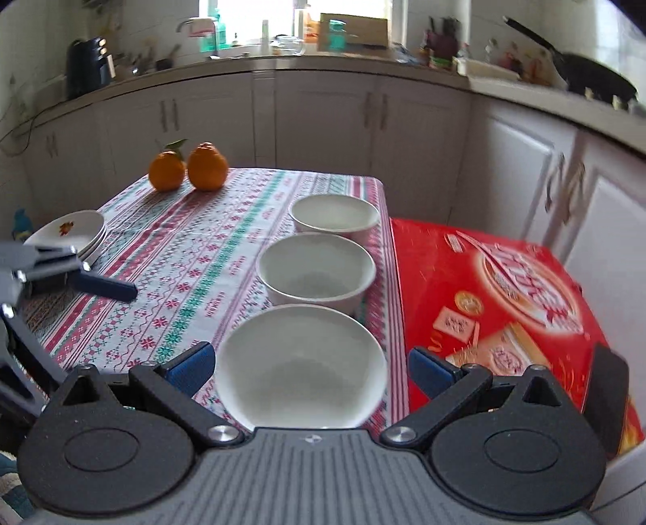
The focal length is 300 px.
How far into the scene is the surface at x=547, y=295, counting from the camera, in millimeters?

340 mm

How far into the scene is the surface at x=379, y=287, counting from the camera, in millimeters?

330 mm

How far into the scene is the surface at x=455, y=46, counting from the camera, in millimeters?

1019 mm

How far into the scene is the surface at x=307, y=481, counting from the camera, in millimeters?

43 mm

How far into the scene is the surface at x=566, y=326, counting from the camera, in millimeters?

292 mm

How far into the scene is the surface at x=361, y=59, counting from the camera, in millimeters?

838 mm

